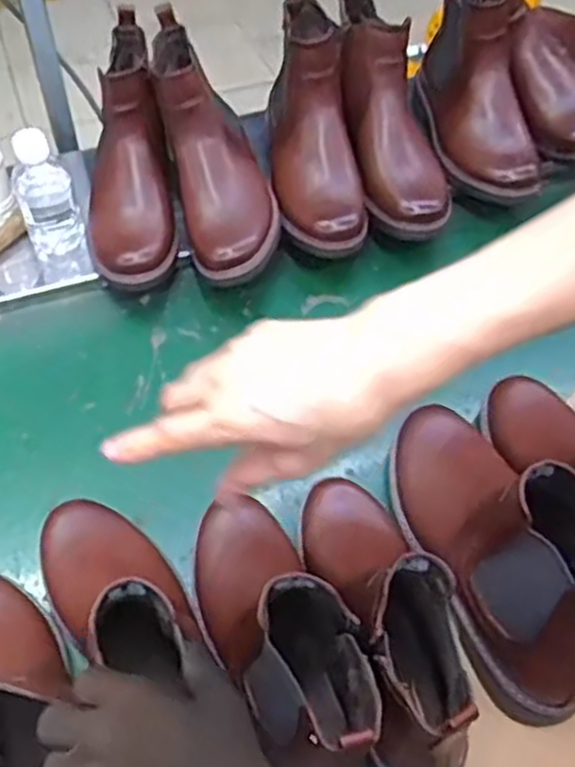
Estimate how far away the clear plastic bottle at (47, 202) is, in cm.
79.4
